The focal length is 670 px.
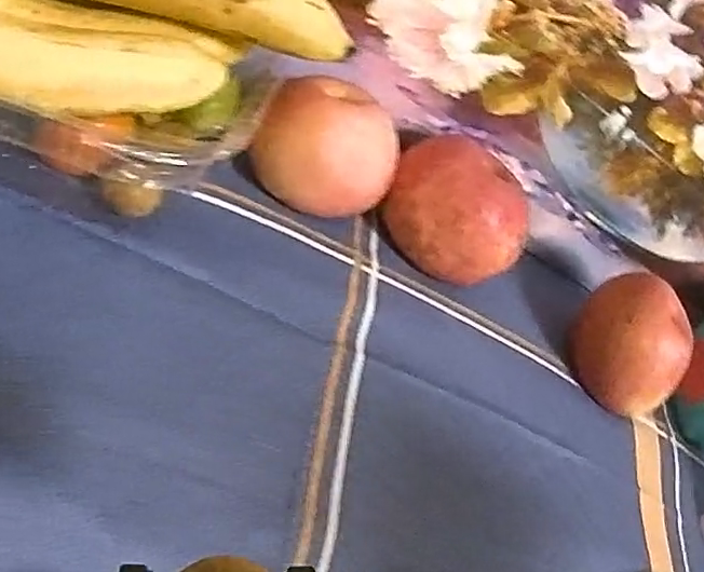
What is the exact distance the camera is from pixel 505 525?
277mm

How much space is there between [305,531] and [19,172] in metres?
0.19

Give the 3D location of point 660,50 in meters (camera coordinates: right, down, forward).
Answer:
(0.176, -0.136, 0.328)

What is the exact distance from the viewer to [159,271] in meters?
0.26

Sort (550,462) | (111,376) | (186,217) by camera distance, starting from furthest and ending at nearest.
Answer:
(550,462), (186,217), (111,376)

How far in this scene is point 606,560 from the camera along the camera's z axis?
297 mm

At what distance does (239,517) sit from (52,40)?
0.626ft

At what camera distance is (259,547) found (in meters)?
0.22

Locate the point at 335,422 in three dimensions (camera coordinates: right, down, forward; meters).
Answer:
(-0.006, 0.055, 0.263)

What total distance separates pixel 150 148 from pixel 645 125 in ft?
0.92

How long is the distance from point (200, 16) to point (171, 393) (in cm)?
15.4

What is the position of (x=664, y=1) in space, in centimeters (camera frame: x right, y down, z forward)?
(17.6, -15.9, 31.1)

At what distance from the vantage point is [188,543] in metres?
0.20

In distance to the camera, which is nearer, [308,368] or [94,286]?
[94,286]

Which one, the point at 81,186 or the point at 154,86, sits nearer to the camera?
the point at 154,86

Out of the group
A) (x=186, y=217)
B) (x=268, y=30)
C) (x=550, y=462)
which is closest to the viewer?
(x=268, y=30)

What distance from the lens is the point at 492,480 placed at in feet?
0.94

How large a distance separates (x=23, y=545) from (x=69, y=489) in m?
0.03

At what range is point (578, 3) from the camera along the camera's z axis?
31.8 cm

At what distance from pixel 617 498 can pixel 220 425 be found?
22.3 centimetres

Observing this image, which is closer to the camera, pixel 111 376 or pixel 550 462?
pixel 111 376

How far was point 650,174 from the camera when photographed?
14.84 inches

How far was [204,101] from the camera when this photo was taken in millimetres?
261
